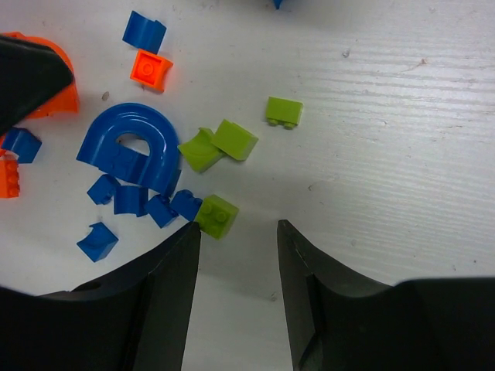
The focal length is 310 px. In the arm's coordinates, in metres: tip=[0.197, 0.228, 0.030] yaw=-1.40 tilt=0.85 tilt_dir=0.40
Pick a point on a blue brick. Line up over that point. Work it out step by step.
Blue brick: at (184, 204)
Where the gripper would land: (244, 223)
Gap right in the image: about -0.030 m
Gap up in the image: about 0.010 m
Image right, in the arm's axes = (cos(yaw), sin(yaw)) = (cos(-1.40), sin(-1.40)) = (0.170, -0.985)
Image up, in the arm's axes = (-sin(yaw), cos(yaw)) = (0.985, 0.170)
Move = gap right * image right + gap up * image up = -0.030 * (0.170, -0.985) + 0.010 * (0.985, 0.170) = (0.005, 0.031) m
Goal = tip + move = (0.197, 0.228) + (0.005, 0.031) = (0.202, 0.259) m
Length of the move = sqrt(0.005^2 + 0.031^2) = 0.031 m
Already lined up (within 0.02 m)? 0.031 >= 0.02, so no
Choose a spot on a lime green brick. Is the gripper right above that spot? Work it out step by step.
Lime green brick: at (202, 154)
Where the gripper would land: (244, 223)
Gap right in the image: about -0.016 m
Gap up in the image: about 0.035 m
Image right, in the arm's axes = (cos(yaw), sin(yaw)) = (cos(-1.40), sin(-1.40)) = (0.170, -0.985)
Image up, in the arm's axes = (-sin(yaw), cos(yaw)) = (0.985, 0.170)
Move = gap right * image right + gap up * image up = -0.016 * (0.170, -0.985) + 0.035 * (0.985, 0.170) = (0.032, 0.022) m
Goal = tip + move = (0.197, 0.228) + (0.032, 0.022) = (0.229, 0.250) m
Length of the move = sqrt(0.032^2 + 0.022^2) = 0.039 m
Lined up (within 0.02 m)? 0.039 >= 0.02, so no
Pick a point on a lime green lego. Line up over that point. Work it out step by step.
Lime green lego: at (217, 214)
Where the gripper would land: (244, 223)
Gap right in the image: about -0.010 m
Gap up in the image: about 0.006 m
Image right, in the arm's axes = (cos(yaw), sin(yaw)) = (cos(-1.40), sin(-1.40)) = (0.170, -0.985)
Image up, in the arm's axes = (-sin(yaw), cos(yaw)) = (0.985, 0.170)
Move = gap right * image right + gap up * image up = -0.010 * (0.170, -0.985) + 0.006 * (0.985, 0.170) = (0.004, 0.011) m
Goal = tip + move = (0.197, 0.228) + (0.004, 0.011) = (0.201, 0.239) m
Length of the move = sqrt(0.004^2 + 0.011^2) = 0.012 m
Already lined up (within 0.02 m)? 0.012 < 0.02, so yes
